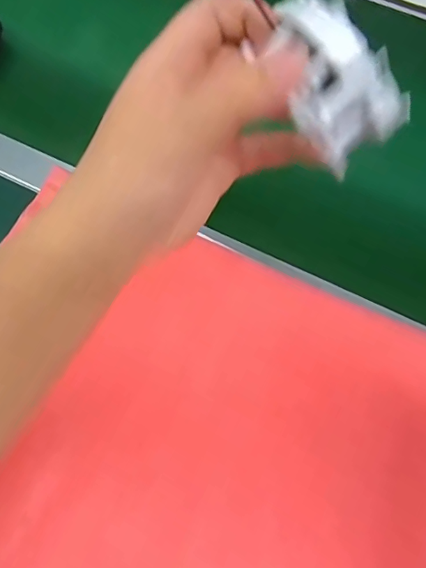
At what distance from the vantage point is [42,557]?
339 mm

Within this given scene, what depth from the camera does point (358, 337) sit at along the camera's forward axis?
0.390m

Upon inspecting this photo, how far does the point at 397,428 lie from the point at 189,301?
172 mm

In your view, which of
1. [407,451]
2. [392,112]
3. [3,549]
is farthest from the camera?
[407,451]

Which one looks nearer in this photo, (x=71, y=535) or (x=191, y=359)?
(x=71, y=535)

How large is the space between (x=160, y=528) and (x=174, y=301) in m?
0.153

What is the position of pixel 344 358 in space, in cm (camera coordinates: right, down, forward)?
(9.7, 5.4, 39.1)

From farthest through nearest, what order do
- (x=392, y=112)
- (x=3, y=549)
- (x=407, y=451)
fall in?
(x=407, y=451) → (x=3, y=549) → (x=392, y=112)

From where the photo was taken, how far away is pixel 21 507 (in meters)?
0.343

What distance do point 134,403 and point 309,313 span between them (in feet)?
0.483

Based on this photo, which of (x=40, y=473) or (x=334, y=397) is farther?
(x=334, y=397)

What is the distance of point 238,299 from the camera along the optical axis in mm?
404

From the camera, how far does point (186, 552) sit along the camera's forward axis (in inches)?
13.96

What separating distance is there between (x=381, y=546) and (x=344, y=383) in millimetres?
102

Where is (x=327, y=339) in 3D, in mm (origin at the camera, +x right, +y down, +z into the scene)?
(86, 41, 396)

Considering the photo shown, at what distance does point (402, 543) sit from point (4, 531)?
0.254 m

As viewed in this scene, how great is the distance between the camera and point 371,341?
0.386 meters

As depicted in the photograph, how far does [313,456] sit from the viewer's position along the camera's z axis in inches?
14.84

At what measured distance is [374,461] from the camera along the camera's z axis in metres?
0.371

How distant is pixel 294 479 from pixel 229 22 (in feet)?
0.988

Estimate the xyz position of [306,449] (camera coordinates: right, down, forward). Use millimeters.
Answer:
(66, 116, 379)

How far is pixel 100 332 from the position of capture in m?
0.376

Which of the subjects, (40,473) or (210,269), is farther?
(210,269)
